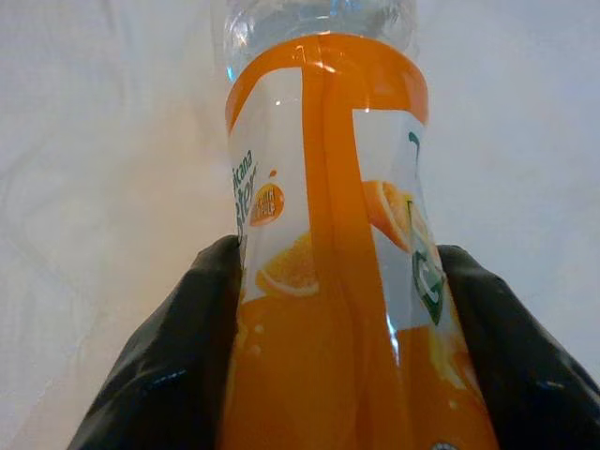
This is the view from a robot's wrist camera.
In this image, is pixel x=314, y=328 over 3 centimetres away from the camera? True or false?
True.
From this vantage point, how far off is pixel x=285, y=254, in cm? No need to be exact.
7 centimetres.
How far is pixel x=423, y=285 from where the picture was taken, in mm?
67 millimetres.
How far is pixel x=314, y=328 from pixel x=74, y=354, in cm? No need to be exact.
11 centimetres.
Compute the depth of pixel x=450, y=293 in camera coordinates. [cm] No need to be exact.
7 centimetres.
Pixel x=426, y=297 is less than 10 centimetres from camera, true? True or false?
True.
